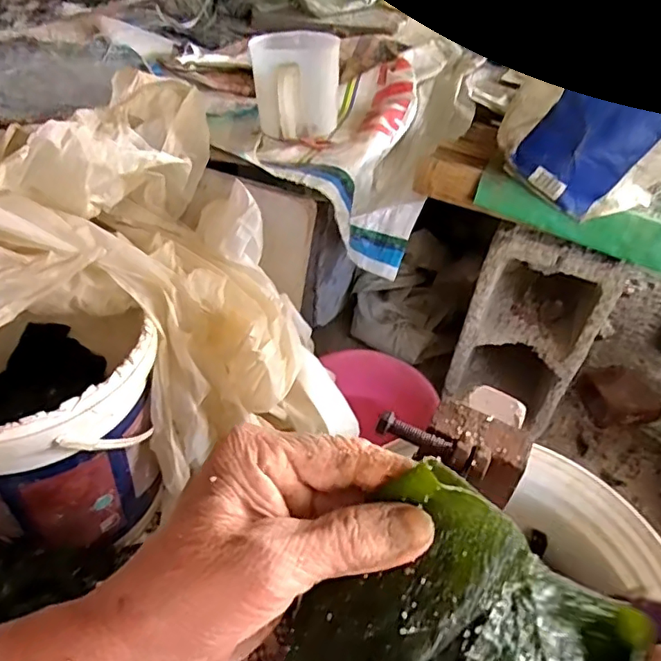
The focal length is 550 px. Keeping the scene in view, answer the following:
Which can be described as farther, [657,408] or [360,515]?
[657,408]

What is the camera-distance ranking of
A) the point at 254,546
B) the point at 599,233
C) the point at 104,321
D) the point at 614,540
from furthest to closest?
the point at 104,321 → the point at 599,233 → the point at 614,540 → the point at 254,546

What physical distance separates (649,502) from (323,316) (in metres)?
0.655

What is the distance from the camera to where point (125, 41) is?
1.127m

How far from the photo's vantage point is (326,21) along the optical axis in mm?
1197

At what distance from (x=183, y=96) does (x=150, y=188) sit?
0.190 m

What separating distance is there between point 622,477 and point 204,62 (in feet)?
3.573

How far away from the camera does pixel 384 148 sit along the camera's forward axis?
853 millimetres

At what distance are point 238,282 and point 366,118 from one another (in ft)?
1.305

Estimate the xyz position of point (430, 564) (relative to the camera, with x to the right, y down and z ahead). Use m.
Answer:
(0.034, 0.079, 0.187)

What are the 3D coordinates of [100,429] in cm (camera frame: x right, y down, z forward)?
(-24.2, 10.4, 58.1)

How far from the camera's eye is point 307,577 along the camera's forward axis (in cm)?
17.3

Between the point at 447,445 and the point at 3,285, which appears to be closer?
the point at 447,445

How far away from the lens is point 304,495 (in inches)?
7.74

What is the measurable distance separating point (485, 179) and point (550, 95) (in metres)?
0.125

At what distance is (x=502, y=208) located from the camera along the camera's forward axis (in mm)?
749

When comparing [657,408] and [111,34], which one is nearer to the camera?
[657,408]

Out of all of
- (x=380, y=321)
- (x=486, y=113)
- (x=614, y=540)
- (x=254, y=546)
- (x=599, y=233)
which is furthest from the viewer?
(x=380, y=321)

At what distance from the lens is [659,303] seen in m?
1.304

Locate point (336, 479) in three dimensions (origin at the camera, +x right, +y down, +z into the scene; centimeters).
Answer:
(0.2, 5.3, 19.5)

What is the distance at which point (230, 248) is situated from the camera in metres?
0.725

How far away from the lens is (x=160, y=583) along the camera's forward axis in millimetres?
173

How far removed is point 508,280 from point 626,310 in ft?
1.588
